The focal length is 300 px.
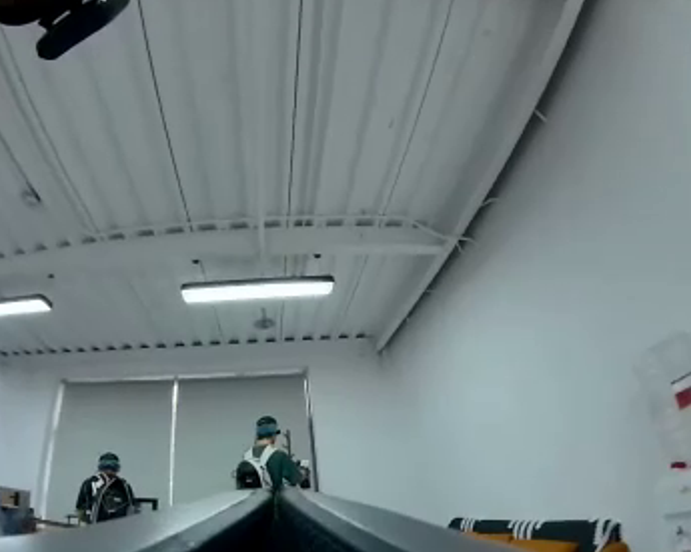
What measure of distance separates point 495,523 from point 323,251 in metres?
2.34

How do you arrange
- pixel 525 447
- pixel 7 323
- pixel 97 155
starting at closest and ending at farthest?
pixel 97 155
pixel 525 447
pixel 7 323

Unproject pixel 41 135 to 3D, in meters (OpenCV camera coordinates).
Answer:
(-1.649, -0.935, 1.170)

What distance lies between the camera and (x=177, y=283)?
242.3 cm

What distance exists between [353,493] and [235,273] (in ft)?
8.80

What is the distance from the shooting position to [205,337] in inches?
126.59

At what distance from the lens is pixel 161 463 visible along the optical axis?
2588 millimetres

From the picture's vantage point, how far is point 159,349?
3.23 metres

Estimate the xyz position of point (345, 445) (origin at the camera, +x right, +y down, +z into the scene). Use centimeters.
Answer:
(6.2, 192.5, 314.0)

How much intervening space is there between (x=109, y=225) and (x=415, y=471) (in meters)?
3.73

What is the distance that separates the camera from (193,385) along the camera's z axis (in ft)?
10.62

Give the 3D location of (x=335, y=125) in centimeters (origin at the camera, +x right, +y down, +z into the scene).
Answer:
(-3.4, -87.8, 174.0)

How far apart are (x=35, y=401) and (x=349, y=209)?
444.1cm

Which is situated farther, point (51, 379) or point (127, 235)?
point (51, 379)

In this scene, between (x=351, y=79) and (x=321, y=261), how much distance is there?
1438 mm

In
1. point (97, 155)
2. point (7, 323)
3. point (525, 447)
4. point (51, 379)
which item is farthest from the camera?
point (51, 379)

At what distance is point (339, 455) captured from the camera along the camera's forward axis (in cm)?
306.0

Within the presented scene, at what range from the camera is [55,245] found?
1.72 metres

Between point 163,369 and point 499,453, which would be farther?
point 163,369

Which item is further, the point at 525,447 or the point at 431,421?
the point at 431,421

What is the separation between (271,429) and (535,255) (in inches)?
92.85

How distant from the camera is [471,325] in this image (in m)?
2.36

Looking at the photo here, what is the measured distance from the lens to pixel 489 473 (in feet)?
6.25
